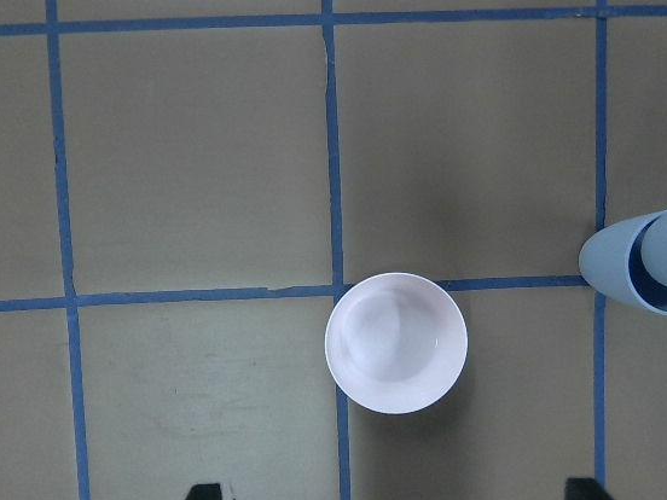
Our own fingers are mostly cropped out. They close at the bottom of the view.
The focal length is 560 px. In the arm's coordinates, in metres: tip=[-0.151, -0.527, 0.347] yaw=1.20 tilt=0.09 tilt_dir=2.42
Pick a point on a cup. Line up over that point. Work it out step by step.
Cup: at (613, 268)
Spot straight below the gripper: (351, 345)
Offset right in the picture ≈ 0.200 m
Offset up in the picture ≈ 0.064 m
Picture right, in the arm's axes = (cos(yaw), sin(yaw)) = (cos(1.20), sin(1.20)) = (0.362, 0.932)
Picture up, in the arm's axes = (-sin(yaw), cos(yaw)) = (-0.932, 0.362)
Move = offset right × picture right + offset up × picture up = 0.200 × (0.362, 0.932) + 0.064 × (-0.932, 0.362) = (0.013, 0.210) m
New position = tip + move = (-0.151, -0.527) + (0.013, 0.210) = (-0.138, -0.317) m
Distance to move = √(0.013² + 0.210²) = 0.210 m
Already lined up (within 0.02 m)? 0.210 ≥ 0.02, so no
